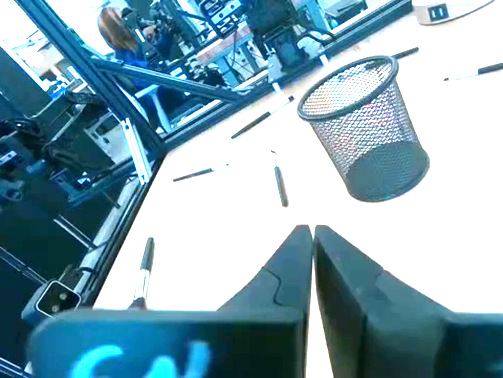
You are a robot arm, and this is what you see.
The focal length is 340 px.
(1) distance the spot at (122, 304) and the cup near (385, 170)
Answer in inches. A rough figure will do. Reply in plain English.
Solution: Just about 13 in.
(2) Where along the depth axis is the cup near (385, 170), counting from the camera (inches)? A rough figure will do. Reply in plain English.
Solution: About 11 in.
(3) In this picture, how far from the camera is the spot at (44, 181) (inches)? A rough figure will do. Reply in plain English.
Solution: It's roughly 35 in from the lens.
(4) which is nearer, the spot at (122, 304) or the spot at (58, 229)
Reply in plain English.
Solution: That would be the spot at (122, 304).
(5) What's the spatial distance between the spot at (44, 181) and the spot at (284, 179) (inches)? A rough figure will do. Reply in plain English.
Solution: It comes to 28 in.
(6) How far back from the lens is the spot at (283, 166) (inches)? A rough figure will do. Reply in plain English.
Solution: 18 in, roughly.
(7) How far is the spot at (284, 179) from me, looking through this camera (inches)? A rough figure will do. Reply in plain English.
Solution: It's 17 in away.
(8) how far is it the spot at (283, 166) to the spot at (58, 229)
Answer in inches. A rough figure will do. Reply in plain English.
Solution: My estimate is 90 in.
